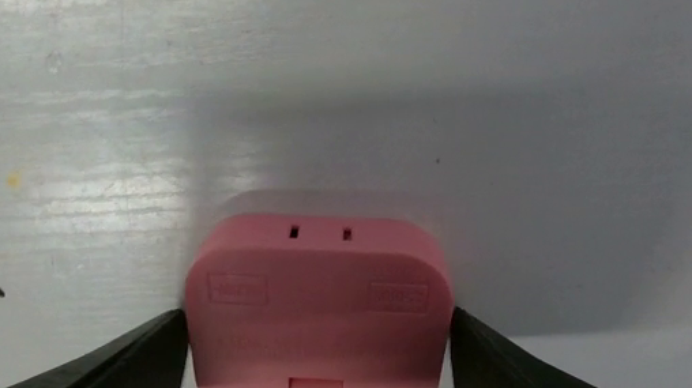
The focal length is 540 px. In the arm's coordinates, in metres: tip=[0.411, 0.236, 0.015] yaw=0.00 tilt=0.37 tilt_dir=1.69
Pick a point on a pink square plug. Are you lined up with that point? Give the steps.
Pink square plug: pixel (318, 320)
Going straight down, the gripper lands at: (315, 325)
Offset right in the picture ≈ 0.002 m
Offset up in the picture ≈ 0.012 m
Picture right, in the arm's axes = (cos(yaw), sin(yaw)) = (cos(0.00), sin(0.00)) = (1.000, 0.000)
Picture up, in the arm's axes = (-sin(yaw), cos(yaw)) = (0.000, 1.000)
Move = offset right × picture right + offset up × picture up = 0.002 × (1.000, 0.000) + 0.012 × (0.000, 1.000) = (0.002, 0.012) m
Target = tip + move = (0.411, 0.236) + (0.002, 0.012) = (0.413, 0.248) m
Distance to move = √(0.002² + 0.012²) = 0.012 m
Lined up (within 0.02 m)? 0.012 < 0.02, so yes
